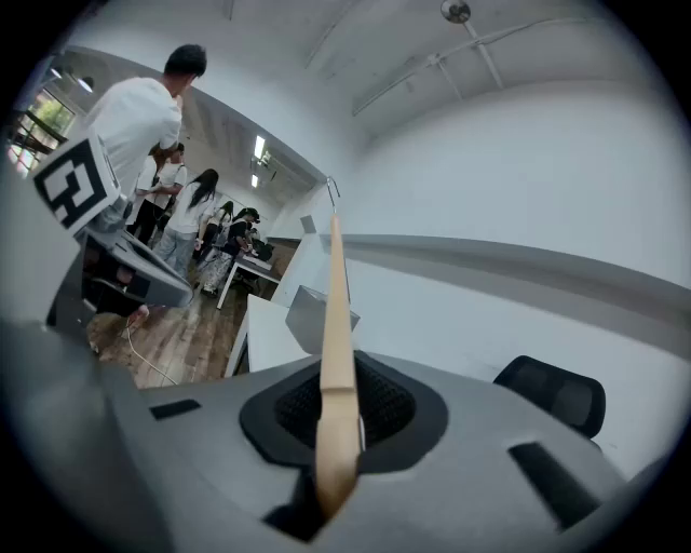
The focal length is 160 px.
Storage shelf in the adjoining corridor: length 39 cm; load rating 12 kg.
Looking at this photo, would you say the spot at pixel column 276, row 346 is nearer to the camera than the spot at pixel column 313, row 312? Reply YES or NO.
YES
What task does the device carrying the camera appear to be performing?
Holding a thin wooden stick
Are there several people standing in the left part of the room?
Yes, there are.
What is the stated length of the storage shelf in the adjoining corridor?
39 cm
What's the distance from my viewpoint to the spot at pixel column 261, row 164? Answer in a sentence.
The estimated depth of the spot at pixel column 261, row 164 from the camera is 131.7 inches.
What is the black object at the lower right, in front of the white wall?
A chair backrest
